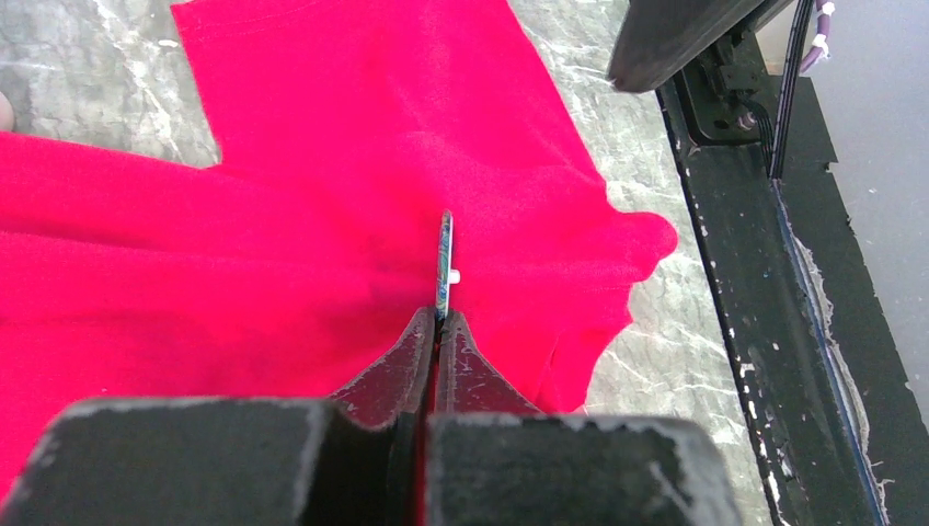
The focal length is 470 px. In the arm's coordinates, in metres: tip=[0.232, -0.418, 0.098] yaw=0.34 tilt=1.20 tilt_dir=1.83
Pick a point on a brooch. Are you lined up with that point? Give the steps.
Brooch: at (444, 258)
Going straight down, the gripper lands at: (416, 352)
Gap right in the picture ≈ -0.002 m
Gap up in the picture ≈ 0.020 m
Picture right, in the arm's axes = (cos(yaw), sin(yaw)) = (cos(0.34), sin(0.34)) = (0.943, 0.333)
Picture up, in the arm's axes = (-sin(yaw), cos(yaw)) = (-0.333, 0.943)
Move = gap right × picture right + gap up × picture up = -0.002 × (0.943, 0.333) + 0.020 × (-0.333, 0.943) = (-0.009, 0.018) m
New position = tip + move = (0.232, -0.418) + (-0.009, 0.018) = (0.223, -0.400) m
Distance to move = √((-0.009)² + 0.018²) = 0.02012 m
Lined up (within 0.02 m)? 0.02012 ≥ 0.02, so no
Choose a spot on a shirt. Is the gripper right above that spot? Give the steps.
Shirt: at (329, 164)
Going straight down, the gripper lands at: (416, 352)
Gap right in the picture ≈ -0.048 m
Gap up in the picture ≈ 0.088 m
Picture right, in the arm's axes = (cos(yaw), sin(yaw)) = (cos(0.34), sin(0.34)) = (0.943, 0.333)
Picture up, in the arm's axes = (-sin(yaw), cos(yaw)) = (-0.333, 0.943)
Move = gap right × picture right + gap up × picture up = -0.048 × (0.943, 0.333) + 0.088 × (-0.333, 0.943) = (-0.075, 0.067) m
New position = tip + move = (0.232, -0.418) + (-0.075, 0.067) = (0.157, -0.351) m
Distance to move = √((-0.075)² + 0.067²) = 0.101 m
Lined up (within 0.02 m)? 0.101 ≥ 0.02, so no
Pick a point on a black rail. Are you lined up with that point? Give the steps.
Black rail: at (767, 274)
Going straight down, the gripper lands at: (416, 352)
Gap right in the picture ≈ 0.212 m
Gap up in the picture ≈ 0.056 m
Picture right, in the arm's axes = (cos(yaw), sin(yaw)) = (cos(0.34), sin(0.34)) = (0.943, 0.333)
Picture up, in the arm's axes = (-sin(yaw), cos(yaw)) = (-0.333, 0.943)
Move = gap right × picture right + gap up × picture up = 0.212 × (0.943, 0.333) + 0.056 × (-0.333, 0.943) = (0.181, 0.123) m
New position = tip + move = (0.232, -0.418) + (0.181, 0.123) = (0.413, -0.295) m
Distance to move = √(0.181² + 0.123²) = 0.219 m
Lined up (within 0.02 m)? 0.219 ≥ 0.02, so no
